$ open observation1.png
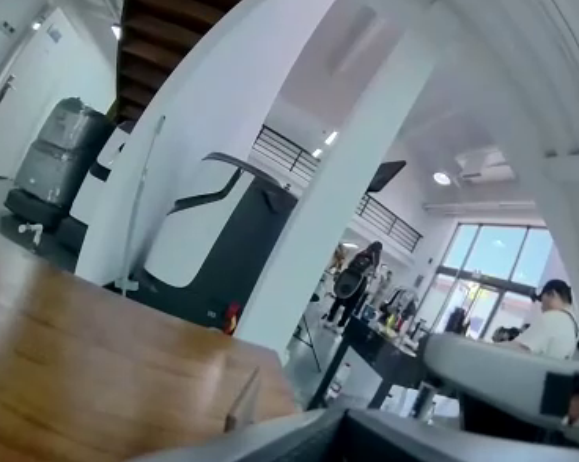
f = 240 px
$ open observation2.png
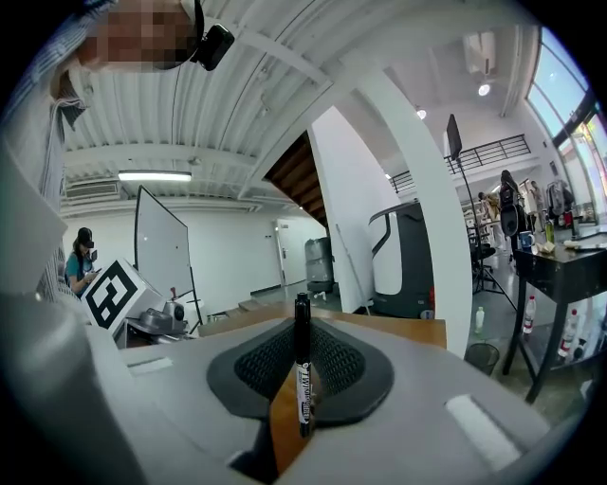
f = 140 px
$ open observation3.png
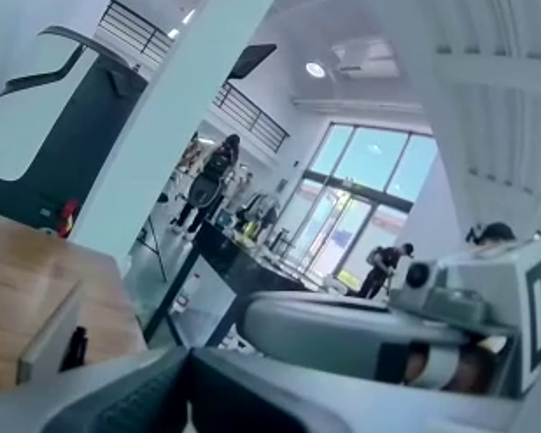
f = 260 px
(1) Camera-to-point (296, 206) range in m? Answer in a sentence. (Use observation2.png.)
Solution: From the lens, point (296, 206) is about 4.40 m away.
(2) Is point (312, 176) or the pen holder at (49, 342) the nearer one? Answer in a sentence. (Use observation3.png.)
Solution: Of point (312, 176) and the pen holder at (49, 342), the one in front from the camera's view is the pen holder at (49, 342).
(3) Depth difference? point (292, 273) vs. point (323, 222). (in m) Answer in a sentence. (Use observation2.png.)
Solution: The camera's distance to point (292, 273) is greater than its distance to point (323, 222) by 0.77 m.
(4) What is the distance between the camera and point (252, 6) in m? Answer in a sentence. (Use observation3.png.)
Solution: Relative to the camera, point (252, 6) sits at a depth of 0.88 m.
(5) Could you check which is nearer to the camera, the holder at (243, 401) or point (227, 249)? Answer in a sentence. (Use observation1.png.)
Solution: Between point (227, 249) and the holder at (243, 401), the nearer to the camera turns out to be the holder at (243, 401).
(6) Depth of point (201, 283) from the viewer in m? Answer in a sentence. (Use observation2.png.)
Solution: As far as I can tell, point (201, 283) is 2.70 m from the camera.
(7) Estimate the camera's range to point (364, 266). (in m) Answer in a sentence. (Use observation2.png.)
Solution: The camera is separated from point (364, 266) by 1.53 m.
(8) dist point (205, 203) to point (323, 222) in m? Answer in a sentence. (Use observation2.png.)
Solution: The Euclidean distance from point (205, 203) to point (323, 222) measures 2.76 m.
